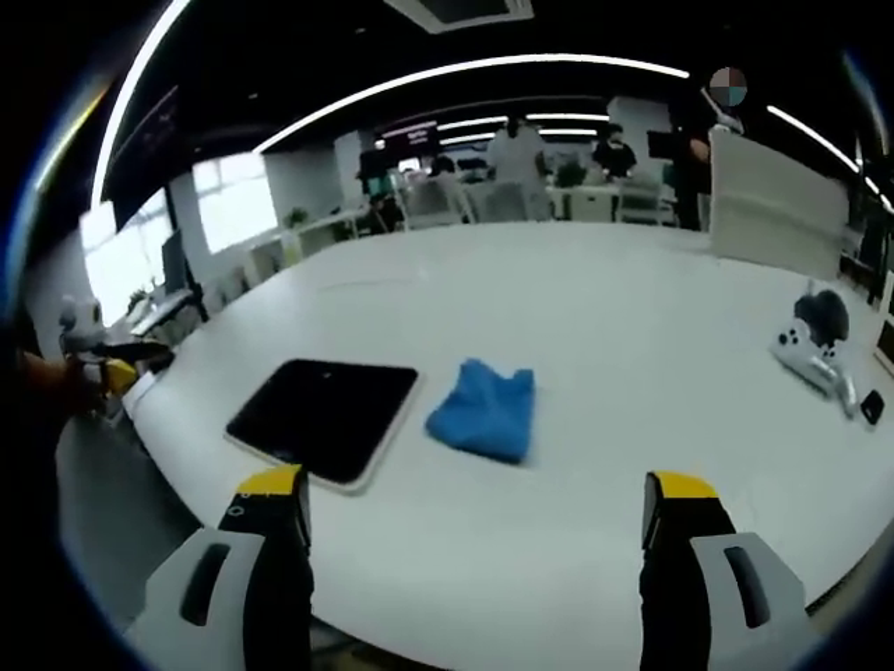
Can I get the width of the blue cleaning cloth at (x=482, y=418)?
(A) 0.040 m (B) 0.080 m

B

